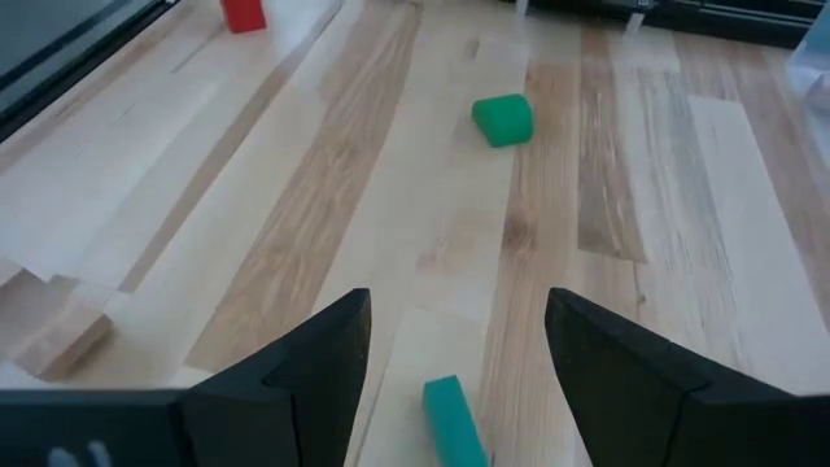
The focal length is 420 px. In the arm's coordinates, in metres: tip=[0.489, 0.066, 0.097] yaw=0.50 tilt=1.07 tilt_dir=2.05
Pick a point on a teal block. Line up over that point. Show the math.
Teal block: pixel (451, 415)
Spot straight below the gripper: (436, 401)
Gap right in the image ≈ 0.006 m
Gap up in the image ≈ -0.006 m
Image right, in the arm's axes = (cos(yaw), sin(yaw)) = (cos(0.50), sin(0.50)) = (0.878, 0.479)
Image up, in the arm's axes = (-sin(yaw), cos(yaw)) = (-0.479, 0.878)
Move = gap right × image right + gap up × image up = 0.006 × (0.878, 0.479) + (-0.006) × (-0.479, 0.878) = (0.008, -0.002) m
Target = tip + move = (0.489, 0.066) + (0.008, -0.002) = (0.497, 0.064) m
Length of the move = √(0.008² + (-0.002)²) = 0.008 m
Lined up before moving (within 0.02 m)? 0.008 < 0.02, so yes
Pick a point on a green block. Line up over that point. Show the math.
Green block: pixel (501, 117)
Spot straight below the gripper: (436, 401)
Gap right in the image ≈ 0.048 m
Gap up in the image ≈ 0.188 m
Image right, in the arm's axes = (cos(yaw), sin(yaw)) = (cos(0.50), sin(0.50)) = (0.878, 0.479)
Image up, in the arm's axes = (-sin(yaw), cos(yaw)) = (-0.479, 0.878)
Move = gap right × image right + gap up × image up = 0.048 × (0.878, 0.479) + 0.188 × (-0.479, 0.878) = (-0.048, 0.188) m
Target = tip + move = (0.489, 0.066) + (-0.048, 0.188) = (0.441, 0.254) m
Length of the move = √((-0.048)² + 0.188²) = 0.194 m
Lined up before moving (within 0.02 m)? 0.194 ≥ 0.02, so no
